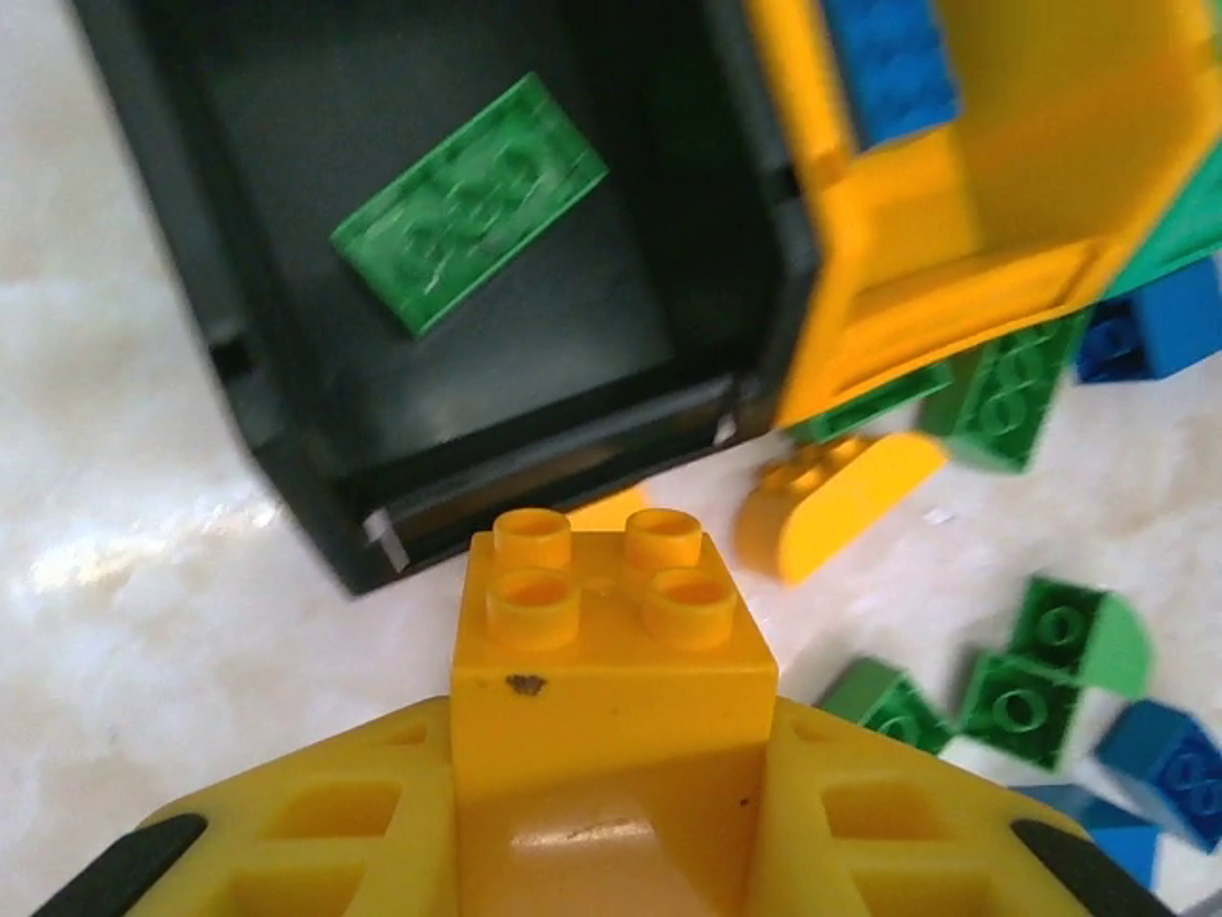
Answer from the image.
To make the green brick at (x=451, y=220) bump the small blue studded plastic brick at (x=1156, y=749) by a sideways shove, should the shove go leftward or rightward, as the camera sees it?
Answer:
rightward
Which edge of the image, right or left, should be trimmed inward to remove the small blue studded plastic brick at (x=1156, y=749) while keeping the green brick at (x=451, y=220)?
Answer:
right
To crop the small blue studded plastic brick at (x=1156, y=749) out of the photo while keeping the green brick at (x=451, y=220), which edge should you trim from: bottom or top?
Answer:
bottom
